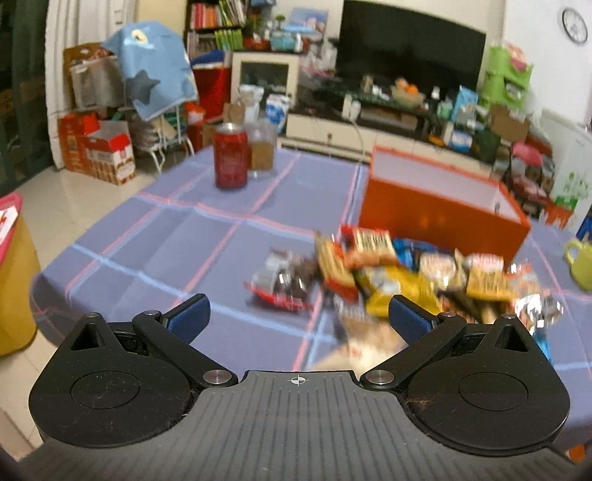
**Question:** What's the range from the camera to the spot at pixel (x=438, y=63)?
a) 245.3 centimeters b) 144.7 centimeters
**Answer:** b) 144.7 centimeters

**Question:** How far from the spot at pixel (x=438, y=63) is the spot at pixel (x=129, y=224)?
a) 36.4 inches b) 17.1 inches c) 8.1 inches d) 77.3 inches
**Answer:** d) 77.3 inches

